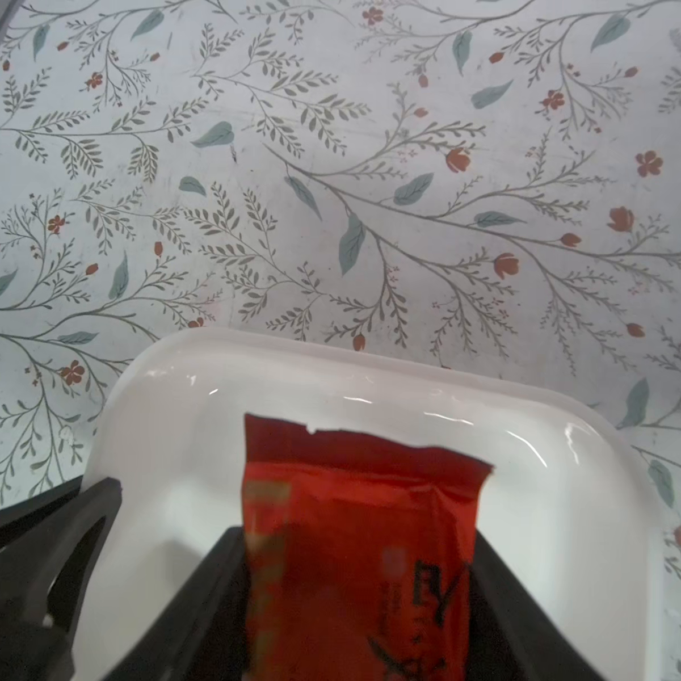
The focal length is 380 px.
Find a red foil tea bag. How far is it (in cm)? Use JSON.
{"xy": [357, 507], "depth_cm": 8.5}
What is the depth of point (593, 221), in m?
0.24
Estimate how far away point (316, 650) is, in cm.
8.0
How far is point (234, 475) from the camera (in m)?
0.23
